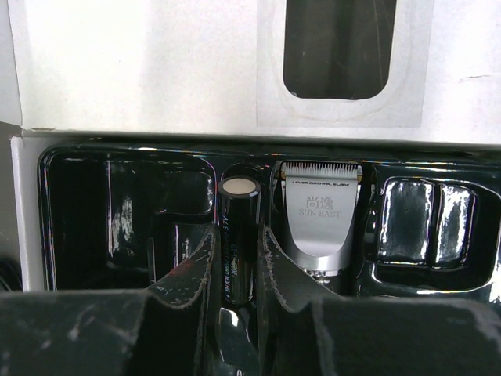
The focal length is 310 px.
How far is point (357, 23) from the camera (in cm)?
12.8
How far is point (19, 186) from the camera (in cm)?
17.1
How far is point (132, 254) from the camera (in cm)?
22.2
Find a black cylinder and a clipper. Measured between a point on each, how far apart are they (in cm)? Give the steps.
Black cylinder: pixel (239, 191), depth ~ 13.3 cm
Clipper: pixel (321, 191), depth ~ 16.3 cm
Difference in the image plane ~ 4.3 cm
Depth difference = 16.3 - 13.3 = 3.0 cm
Straight-line distance = sqrt(difference in the image plane**2 + depth difference**2) = sqrt(4.3**2 + 3.0**2) = 5.2 cm
